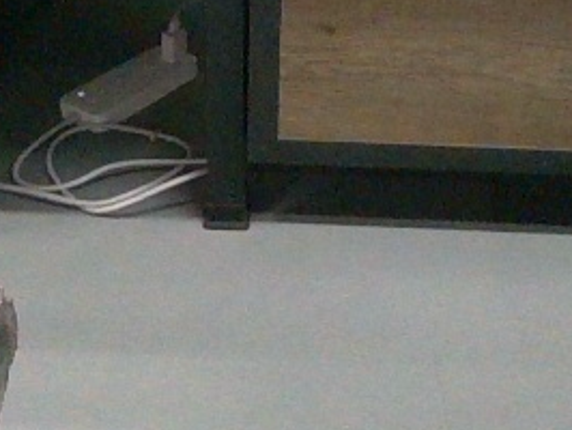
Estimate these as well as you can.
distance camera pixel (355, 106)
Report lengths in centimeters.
Its depth is about 86 centimeters.
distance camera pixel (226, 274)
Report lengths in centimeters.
Its depth is about 90 centimeters.
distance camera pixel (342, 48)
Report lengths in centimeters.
Its depth is about 82 centimeters.
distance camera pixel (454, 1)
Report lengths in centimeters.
Its depth is about 79 centimeters.
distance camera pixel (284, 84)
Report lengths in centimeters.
Its depth is about 84 centimeters.
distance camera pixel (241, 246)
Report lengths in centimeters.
Its depth is about 93 centimeters.
